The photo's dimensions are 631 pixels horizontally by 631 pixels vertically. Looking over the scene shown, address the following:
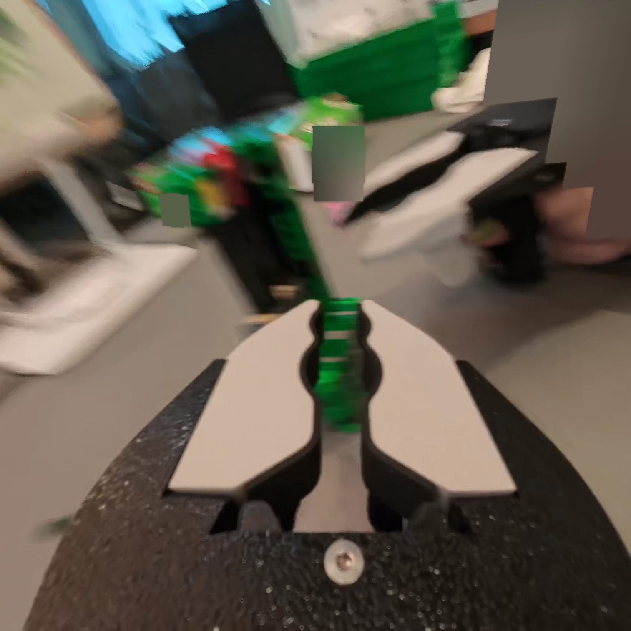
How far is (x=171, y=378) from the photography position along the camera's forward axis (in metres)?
0.293

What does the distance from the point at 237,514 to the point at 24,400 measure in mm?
390

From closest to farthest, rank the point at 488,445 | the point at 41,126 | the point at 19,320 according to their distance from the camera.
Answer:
the point at 488,445, the point at 41,126, the point at 19,320

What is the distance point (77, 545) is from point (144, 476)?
13 millimetres

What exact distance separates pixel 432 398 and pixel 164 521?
2.40 inches

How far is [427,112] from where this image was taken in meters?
0.622

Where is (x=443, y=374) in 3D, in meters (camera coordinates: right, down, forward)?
(0.035, 0.016, 0.087)

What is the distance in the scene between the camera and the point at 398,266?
0.301m

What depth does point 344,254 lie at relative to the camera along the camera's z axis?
34.6 centimetres

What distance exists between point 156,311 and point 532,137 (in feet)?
1.225

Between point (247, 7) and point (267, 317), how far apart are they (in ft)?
5.541

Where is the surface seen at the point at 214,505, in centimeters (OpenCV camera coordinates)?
(-1.8, 3.4, 6.1)

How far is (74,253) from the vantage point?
9.575 ft

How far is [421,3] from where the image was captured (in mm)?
606

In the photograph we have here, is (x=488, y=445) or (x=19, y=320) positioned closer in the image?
(x=488, y=445)

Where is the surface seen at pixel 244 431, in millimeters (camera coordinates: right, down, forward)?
(-15, 26, 74)

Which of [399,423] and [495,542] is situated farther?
[399,423]

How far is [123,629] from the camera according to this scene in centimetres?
4.3

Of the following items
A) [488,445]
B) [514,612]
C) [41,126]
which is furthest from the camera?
[41,126]

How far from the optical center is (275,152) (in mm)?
139

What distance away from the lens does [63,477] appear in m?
0.250

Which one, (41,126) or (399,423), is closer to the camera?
(399,423)

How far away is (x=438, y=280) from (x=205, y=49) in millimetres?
1400
